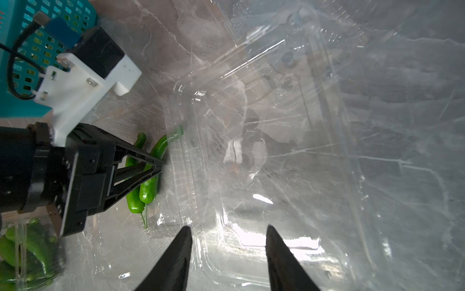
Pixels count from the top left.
Gripper-to-teal basket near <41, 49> alignment offset, please.
1. right 27 centimetres; up 10 centimetres
2. left 27 centimetres; up 10 centimetres
3. right 27 centimetres; down 10 centimetres
4. left 27 centimetres; down 10 centimetres
2. left 27 centimetres; up 10 centimetres

Which do the jaws come closer to, the container near <265, 166> or the pepper near <136, 206>?
1. the container
2. the pepper
1. the container

Does the TCP fall short of the teal basket after 14 centimetres along its heading?
1. Yes
2. No
1. Yes

